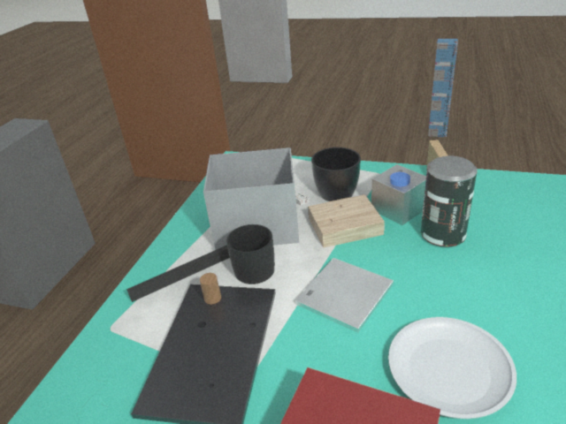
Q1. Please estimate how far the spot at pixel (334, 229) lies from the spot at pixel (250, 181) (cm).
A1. 17.3

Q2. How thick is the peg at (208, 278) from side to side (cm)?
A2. 2.3

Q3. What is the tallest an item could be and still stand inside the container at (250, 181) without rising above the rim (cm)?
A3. 10.6

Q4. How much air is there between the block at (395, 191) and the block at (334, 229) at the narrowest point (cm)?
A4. 0.7

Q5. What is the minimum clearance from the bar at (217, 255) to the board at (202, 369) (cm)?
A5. 2.5

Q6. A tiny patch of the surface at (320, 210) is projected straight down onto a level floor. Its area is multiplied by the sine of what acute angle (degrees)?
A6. 90

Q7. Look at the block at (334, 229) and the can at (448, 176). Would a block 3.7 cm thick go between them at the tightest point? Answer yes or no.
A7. yes

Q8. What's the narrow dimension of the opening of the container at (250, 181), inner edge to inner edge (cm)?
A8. 10.8

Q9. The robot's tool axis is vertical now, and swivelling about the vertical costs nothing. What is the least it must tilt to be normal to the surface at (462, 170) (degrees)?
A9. 0

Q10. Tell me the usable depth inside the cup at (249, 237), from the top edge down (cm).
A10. 5.5

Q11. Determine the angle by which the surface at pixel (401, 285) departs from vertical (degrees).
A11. 90

